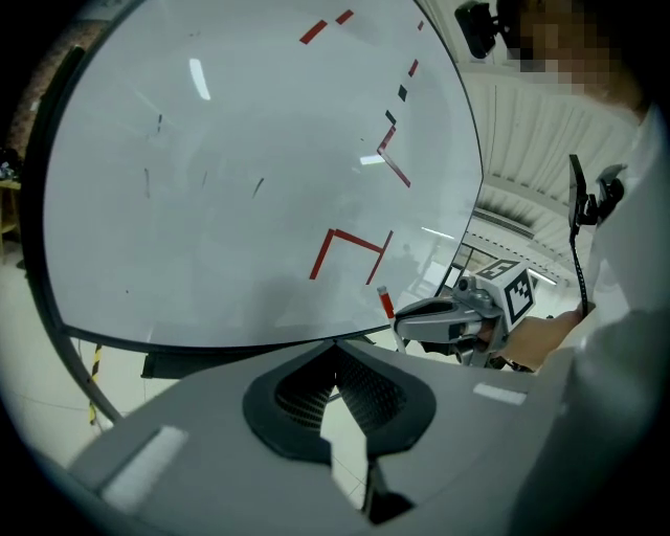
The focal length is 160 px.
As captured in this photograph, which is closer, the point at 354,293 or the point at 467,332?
the point at 467,332

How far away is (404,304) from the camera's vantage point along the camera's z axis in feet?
1.745

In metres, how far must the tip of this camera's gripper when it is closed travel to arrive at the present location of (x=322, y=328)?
0.215

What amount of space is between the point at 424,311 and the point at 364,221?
0.171m

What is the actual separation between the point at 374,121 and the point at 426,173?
0.194 m

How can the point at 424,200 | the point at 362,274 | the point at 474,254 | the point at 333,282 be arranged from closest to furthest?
the point at 333,282, the point at 362,274, the point at 424,200, the point at 474,254

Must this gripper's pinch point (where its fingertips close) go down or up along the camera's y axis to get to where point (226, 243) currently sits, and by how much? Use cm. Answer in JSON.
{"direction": "up", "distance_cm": 7.8}

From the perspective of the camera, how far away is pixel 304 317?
265 millimetres

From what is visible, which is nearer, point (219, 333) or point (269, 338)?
point (219, 333)

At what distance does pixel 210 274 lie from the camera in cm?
15.2

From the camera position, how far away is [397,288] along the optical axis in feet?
1.424

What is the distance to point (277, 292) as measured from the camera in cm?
21.5

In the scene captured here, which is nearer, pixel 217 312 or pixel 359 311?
pixel 217 312

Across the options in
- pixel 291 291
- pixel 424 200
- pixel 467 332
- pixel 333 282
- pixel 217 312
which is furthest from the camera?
pixel 424 200

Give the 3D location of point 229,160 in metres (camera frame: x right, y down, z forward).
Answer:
(-0.102, -0.102, 0.119)

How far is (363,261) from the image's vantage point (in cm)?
29.5

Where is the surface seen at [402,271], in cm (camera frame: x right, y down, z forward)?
(18.4, 1.5, 41.1)

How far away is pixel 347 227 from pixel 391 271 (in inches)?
7.63

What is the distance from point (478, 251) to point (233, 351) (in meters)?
6.142

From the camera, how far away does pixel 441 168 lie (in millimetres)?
331

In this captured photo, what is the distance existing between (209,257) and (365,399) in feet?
0.615

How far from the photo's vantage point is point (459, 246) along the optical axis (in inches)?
28.34

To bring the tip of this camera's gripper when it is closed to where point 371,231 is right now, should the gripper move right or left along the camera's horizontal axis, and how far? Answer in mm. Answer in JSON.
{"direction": "right", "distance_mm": 56}

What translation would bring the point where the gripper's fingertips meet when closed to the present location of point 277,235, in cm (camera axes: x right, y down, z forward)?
(-7.6, -9.1, 7.2)

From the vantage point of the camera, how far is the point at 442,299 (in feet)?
0.701

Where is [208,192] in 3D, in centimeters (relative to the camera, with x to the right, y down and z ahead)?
(-12.2, -7.2, 12.1)

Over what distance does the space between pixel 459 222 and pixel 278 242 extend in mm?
738
